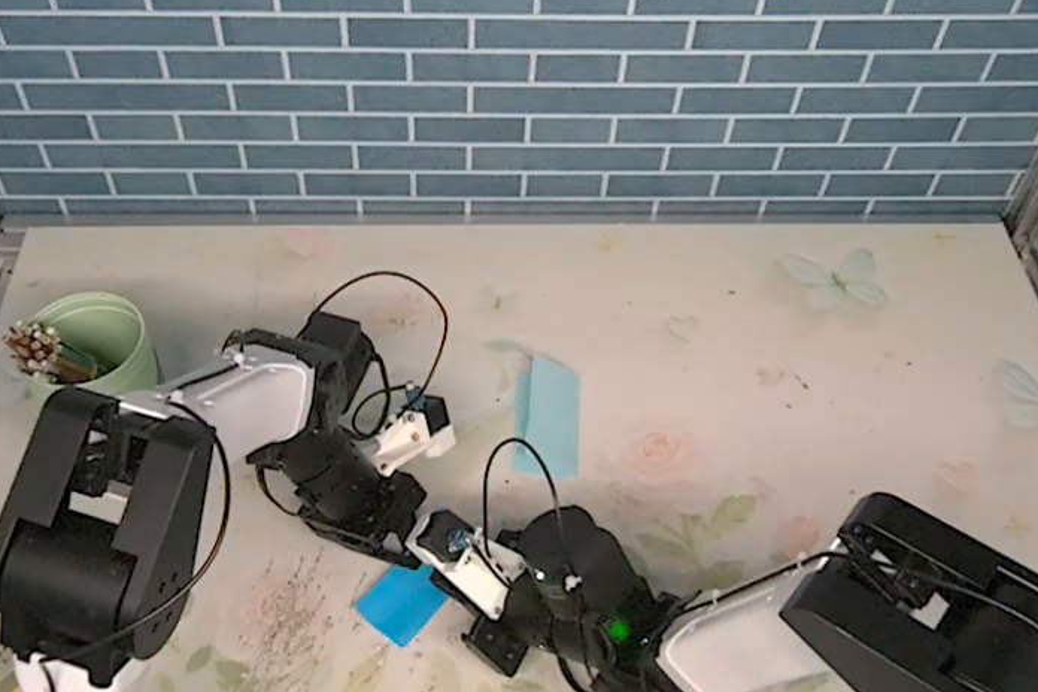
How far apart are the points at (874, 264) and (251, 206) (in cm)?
70.2
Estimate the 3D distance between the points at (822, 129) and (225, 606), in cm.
77.7
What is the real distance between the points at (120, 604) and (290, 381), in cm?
21.9
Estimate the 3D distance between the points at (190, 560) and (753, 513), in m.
0.581
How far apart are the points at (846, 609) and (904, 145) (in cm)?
78.9
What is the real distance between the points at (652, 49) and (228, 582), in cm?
64.7
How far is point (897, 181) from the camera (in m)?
1.231
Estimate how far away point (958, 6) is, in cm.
105.9
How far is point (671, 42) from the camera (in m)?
1.085
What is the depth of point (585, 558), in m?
0.745
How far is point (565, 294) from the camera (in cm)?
118.0
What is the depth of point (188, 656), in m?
0.910
